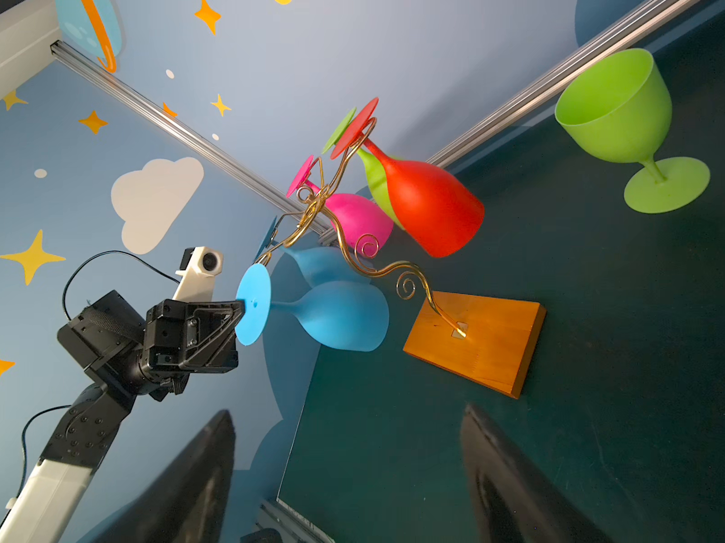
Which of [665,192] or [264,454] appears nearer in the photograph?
[665,192]

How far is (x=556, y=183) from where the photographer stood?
511mm

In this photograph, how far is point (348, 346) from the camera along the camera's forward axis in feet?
1.174

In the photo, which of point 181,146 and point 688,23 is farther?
point 181,146

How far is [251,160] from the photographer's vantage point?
87.6cm

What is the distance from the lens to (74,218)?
0.653 meters

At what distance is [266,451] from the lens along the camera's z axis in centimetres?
81.1

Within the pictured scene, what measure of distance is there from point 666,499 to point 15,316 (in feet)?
3.253

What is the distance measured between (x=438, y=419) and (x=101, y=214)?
0.842 meters

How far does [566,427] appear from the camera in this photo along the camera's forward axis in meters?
0.365

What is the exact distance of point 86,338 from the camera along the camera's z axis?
1.091 feet

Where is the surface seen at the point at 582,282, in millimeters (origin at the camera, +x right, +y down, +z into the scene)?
(279, 12, 416)

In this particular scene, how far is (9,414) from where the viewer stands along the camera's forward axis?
0.543 meters

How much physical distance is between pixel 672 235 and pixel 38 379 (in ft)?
3.389

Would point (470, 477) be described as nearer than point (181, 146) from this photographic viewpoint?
Yes

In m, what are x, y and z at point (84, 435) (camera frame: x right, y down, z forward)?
(-0.311, 0.171, 0.332)

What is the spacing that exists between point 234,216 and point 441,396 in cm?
72.2

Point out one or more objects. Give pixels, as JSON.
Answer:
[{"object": "light green glass", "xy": [624, 122]}]
